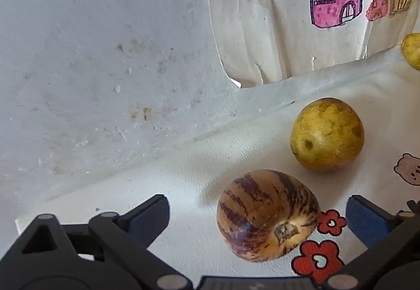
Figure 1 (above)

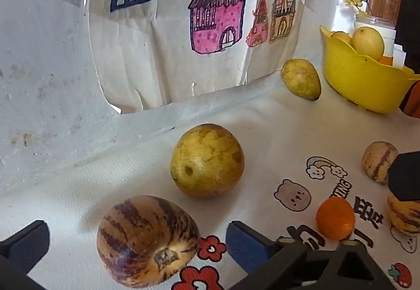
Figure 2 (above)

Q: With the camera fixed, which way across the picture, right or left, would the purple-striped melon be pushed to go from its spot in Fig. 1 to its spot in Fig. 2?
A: left
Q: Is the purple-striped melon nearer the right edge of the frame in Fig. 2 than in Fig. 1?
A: no
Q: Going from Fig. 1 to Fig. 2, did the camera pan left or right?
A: right
